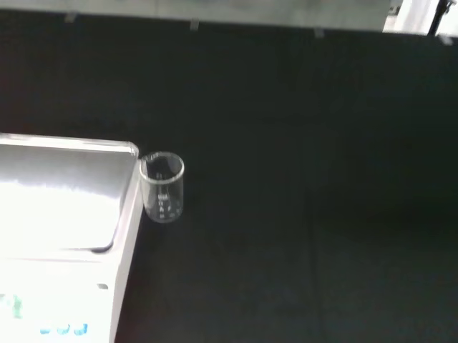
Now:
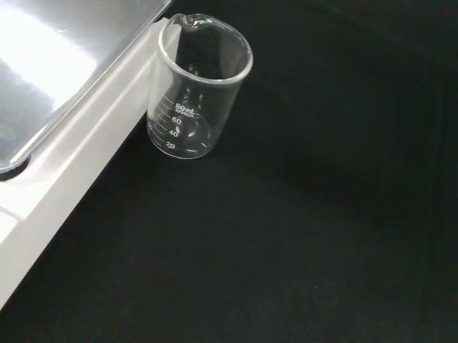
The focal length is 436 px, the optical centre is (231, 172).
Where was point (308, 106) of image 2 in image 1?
[223, 169]
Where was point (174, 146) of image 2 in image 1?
[163, 216]
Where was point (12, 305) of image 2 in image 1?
[123, 310]
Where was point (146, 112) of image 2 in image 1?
[143, 206]
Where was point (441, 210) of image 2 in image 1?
[308, 193]
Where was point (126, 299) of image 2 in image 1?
[171, 290]
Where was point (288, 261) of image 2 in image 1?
[238, 246]
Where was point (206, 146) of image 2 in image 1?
[178, 210]
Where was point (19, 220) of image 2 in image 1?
[118, 265]
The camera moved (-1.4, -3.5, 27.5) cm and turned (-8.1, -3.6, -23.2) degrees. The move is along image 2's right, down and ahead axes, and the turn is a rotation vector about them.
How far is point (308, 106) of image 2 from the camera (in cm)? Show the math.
Same point in image 1: (223, 169)
Lens distortion: small
Corrected for the turn = (223, 169) rotated by (8.1, 3.6, 23.2) degrees = (264, 111)
Disparity in x = 264 - 308 = -44 px
Pixels from centre = 264 - 231 = 33 px
Depth = (focal length * move right - pixels from centre * move ahead) / disparity = (436 * (-1.4) - 33 * 27.5) / (-44) = (-610.4 - 907.5) / (-44) = -1517.9 / (-44) = 34.5 cm
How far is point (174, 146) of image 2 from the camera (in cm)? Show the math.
Same point in image 1: (163, 216)
Lens distortion: small
Corrected for the turn = (163, 216) rotated by (8.1, 3.6, 23.2) degrees = (191, 131)
Disparity in x = 191 - 174 = 17 px
Pixels from centre = 191 - 231 = -40 px
Depth = (focal length * move right - pixels from centre * move ahead) / disparity = (436 * (-1.4) - (-40) * 27.5) / 17 = (-610.4 - (-1100)) / 17 = 489.6 / 17 = 28.8 cm
